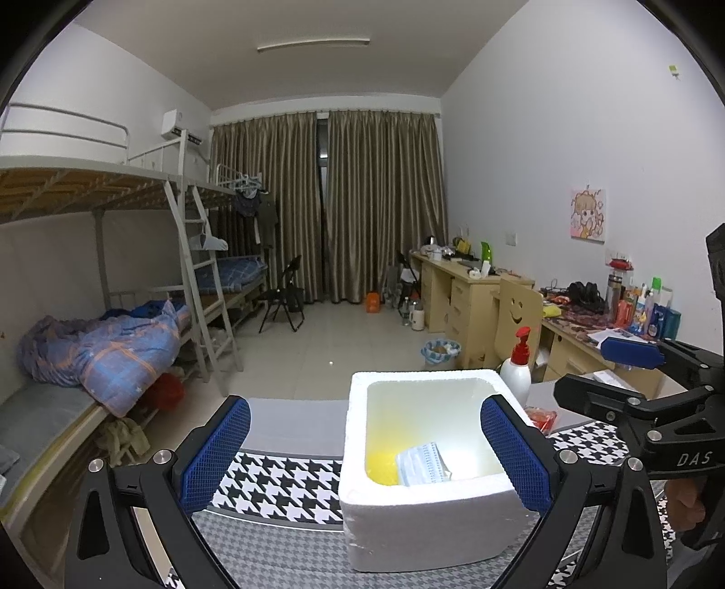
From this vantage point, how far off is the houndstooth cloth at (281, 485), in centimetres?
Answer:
approx. 32.5 centimetres
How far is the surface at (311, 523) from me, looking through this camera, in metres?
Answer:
approx. 0.268 metres
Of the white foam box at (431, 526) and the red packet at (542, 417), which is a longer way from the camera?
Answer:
the red packet
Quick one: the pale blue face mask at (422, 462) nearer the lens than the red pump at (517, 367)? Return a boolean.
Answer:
true
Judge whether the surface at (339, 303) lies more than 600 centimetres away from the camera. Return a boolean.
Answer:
false
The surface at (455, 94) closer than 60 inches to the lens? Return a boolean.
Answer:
false
